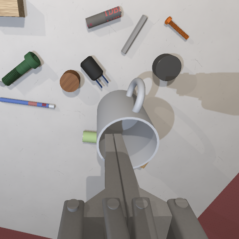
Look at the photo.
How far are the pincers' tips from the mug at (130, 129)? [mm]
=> 231 mm
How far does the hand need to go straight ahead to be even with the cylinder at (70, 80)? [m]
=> 0.189 m
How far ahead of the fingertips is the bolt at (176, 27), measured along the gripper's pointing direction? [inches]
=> 8.0 in
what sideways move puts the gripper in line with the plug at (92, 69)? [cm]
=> Left: 1.4 cm
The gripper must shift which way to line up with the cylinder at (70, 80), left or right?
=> Left
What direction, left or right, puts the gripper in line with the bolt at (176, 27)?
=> Right
